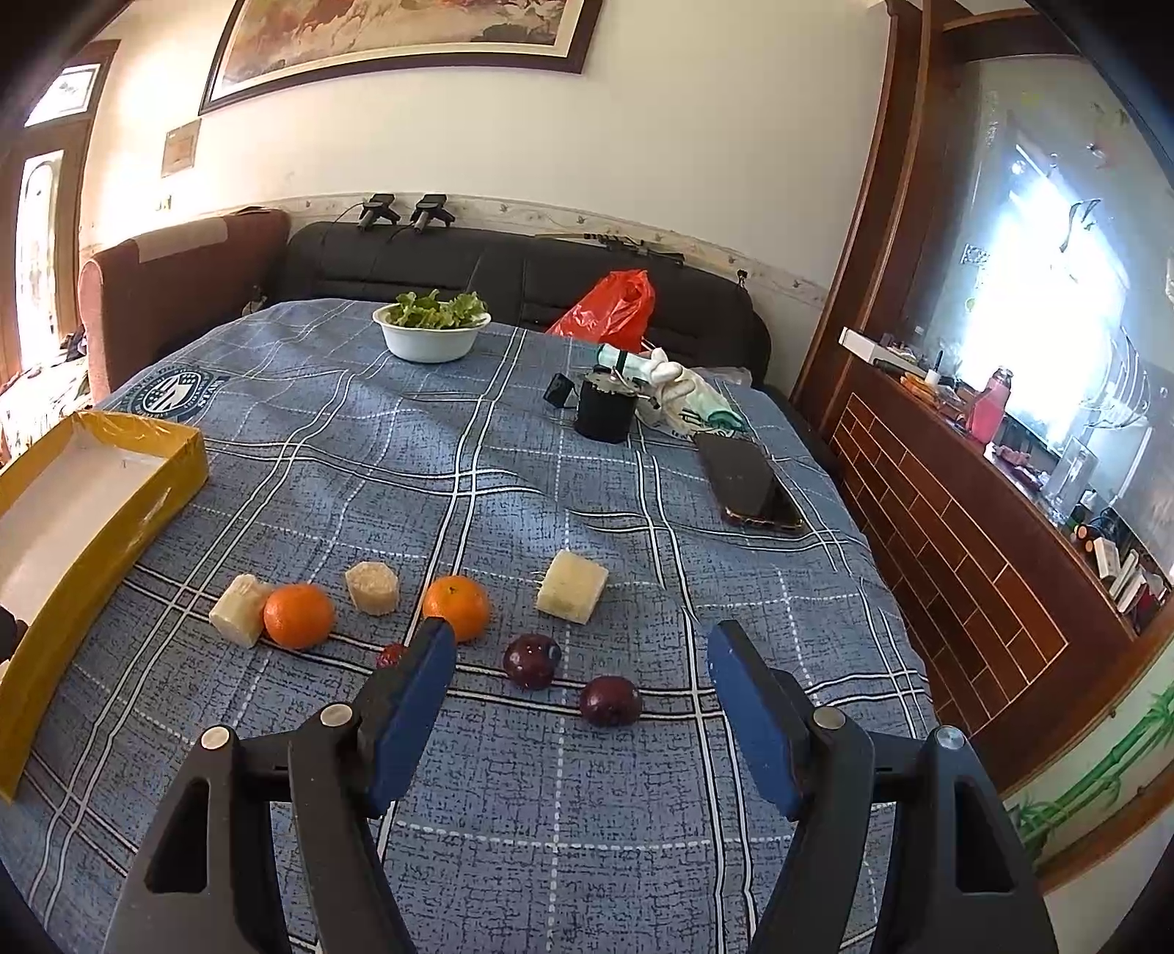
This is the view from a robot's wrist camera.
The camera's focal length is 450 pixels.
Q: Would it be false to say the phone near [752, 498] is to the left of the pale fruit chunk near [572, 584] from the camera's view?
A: yes
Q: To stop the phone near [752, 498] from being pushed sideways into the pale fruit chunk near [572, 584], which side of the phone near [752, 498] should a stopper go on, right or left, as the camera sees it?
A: left
